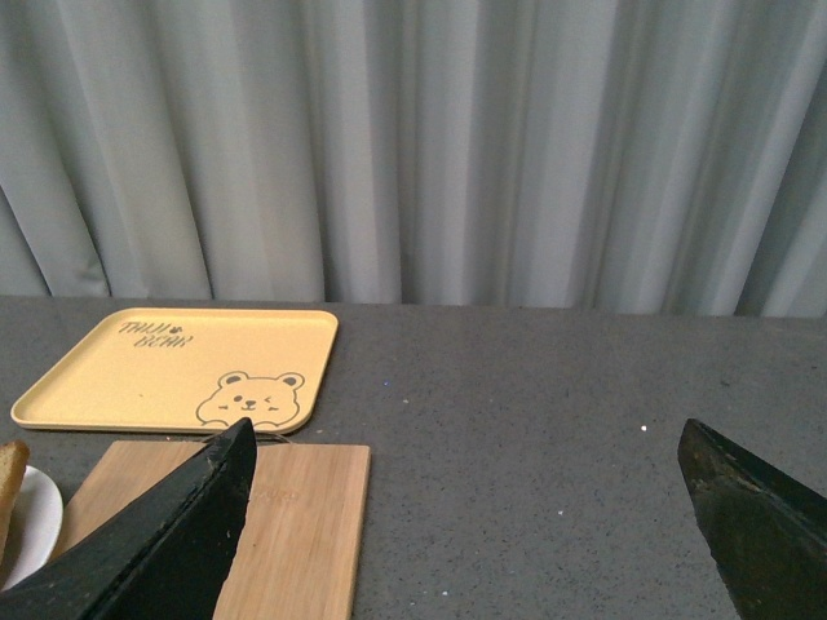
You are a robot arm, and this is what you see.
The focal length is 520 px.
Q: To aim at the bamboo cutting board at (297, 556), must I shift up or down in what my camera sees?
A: down
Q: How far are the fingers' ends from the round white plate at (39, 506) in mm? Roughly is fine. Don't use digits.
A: four hundred forty-two millimetres
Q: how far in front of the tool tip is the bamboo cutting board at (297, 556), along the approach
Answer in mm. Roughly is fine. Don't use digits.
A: one hundred fifty-five millimetres
